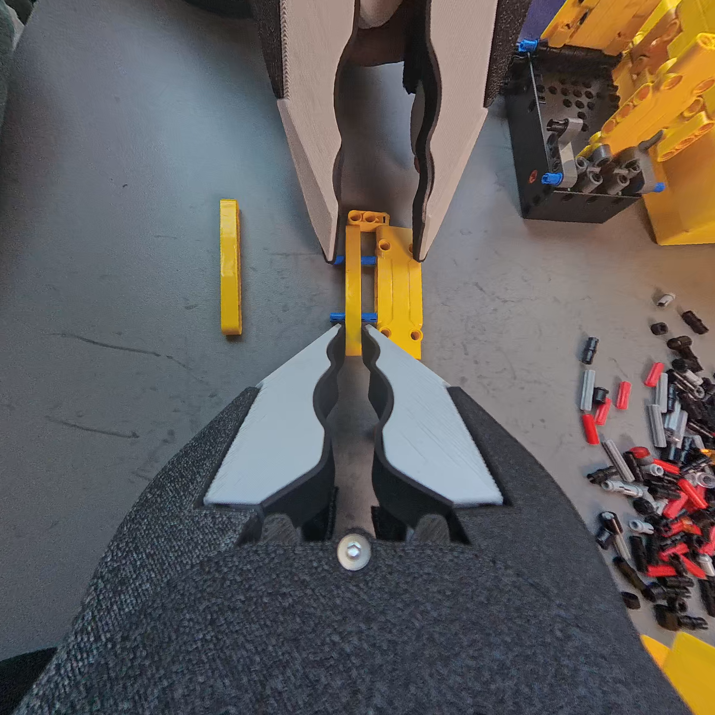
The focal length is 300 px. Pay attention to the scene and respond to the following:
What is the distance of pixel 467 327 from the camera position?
16.8cm

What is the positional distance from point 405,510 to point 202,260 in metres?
0.148

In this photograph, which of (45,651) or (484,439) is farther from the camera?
(45,651)

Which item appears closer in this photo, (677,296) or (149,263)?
(149,263)

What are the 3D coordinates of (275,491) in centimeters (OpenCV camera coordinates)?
(-1.8, 2.9, 6.5)

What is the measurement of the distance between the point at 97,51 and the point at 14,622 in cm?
27.3

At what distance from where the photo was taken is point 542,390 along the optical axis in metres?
0.167

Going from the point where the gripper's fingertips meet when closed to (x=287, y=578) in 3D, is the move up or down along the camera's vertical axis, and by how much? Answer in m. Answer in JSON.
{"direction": "down", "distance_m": 0.050}

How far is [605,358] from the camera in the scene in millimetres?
177

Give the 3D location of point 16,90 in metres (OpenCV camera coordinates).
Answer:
(-0.174, -0.136, 0.153)

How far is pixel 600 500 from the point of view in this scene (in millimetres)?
160

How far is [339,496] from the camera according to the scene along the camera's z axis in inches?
5.57

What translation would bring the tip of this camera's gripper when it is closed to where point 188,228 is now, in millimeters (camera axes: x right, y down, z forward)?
(-87, -52, 1)

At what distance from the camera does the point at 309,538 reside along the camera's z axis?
0.136 m

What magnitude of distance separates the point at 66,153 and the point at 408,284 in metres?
0.185

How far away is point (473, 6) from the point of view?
10.4 cm

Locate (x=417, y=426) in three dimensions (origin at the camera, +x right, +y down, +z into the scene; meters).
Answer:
(0.016, 0.019, 0.082)

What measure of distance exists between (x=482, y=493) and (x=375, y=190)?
0.169 metres

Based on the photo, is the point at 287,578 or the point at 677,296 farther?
the point at 677,296

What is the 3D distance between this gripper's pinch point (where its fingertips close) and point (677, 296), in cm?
21.1

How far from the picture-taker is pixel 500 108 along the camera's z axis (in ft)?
0.656

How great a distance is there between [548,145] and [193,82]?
7.94 inches

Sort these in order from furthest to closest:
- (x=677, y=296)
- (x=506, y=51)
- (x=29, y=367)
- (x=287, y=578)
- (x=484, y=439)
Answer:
1. (x=677, y=296)
2. (x=29, y=367)
3. (x=506, y=51)
4. (x=484, y=439)
5. (x=287, y=578)

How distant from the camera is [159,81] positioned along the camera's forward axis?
166mm

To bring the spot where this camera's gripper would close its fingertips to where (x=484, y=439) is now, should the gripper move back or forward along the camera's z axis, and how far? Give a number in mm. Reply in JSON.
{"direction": "back", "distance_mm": 75}

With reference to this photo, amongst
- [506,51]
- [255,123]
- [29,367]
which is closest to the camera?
[506,51]

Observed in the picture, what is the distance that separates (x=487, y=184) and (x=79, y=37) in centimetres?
24.3
